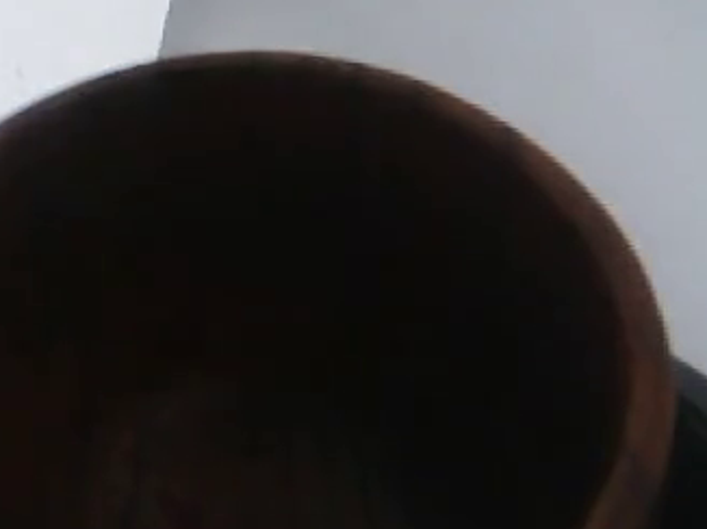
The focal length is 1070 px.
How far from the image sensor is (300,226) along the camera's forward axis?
12.7cm

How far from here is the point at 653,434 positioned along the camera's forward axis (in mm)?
89

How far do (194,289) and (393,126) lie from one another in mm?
34

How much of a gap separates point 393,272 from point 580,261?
28mm

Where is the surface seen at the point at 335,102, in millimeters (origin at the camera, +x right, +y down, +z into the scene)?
(-2, -18, 116)

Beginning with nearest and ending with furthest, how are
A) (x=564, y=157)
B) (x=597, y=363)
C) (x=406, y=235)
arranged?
(x=597, y=363)
(x=406, y=235)
(x=564, y=157)

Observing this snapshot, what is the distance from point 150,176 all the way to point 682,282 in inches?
12.88

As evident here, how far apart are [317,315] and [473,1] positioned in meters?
0.292

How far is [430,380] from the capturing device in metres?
0.132

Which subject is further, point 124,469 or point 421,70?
point 421,70

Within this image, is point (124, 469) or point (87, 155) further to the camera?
point (124, 469)

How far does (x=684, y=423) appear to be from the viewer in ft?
0.318

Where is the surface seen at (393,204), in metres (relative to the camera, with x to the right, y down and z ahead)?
(0.005, -0.007, 0.122)

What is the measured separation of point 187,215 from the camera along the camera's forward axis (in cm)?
12.4

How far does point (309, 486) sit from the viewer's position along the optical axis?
13.8 centimetres

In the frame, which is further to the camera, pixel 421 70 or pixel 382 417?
pixel 421 70

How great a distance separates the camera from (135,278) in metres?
0.127

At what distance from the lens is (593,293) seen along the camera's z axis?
10.3cm

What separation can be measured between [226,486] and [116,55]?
294mm

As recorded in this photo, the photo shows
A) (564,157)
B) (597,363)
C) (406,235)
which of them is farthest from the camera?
(564,157)

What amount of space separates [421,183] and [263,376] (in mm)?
38

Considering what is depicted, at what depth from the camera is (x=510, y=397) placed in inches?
4.77

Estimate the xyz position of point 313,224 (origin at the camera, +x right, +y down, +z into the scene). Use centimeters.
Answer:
(-0.5, -0.5, 12.6)
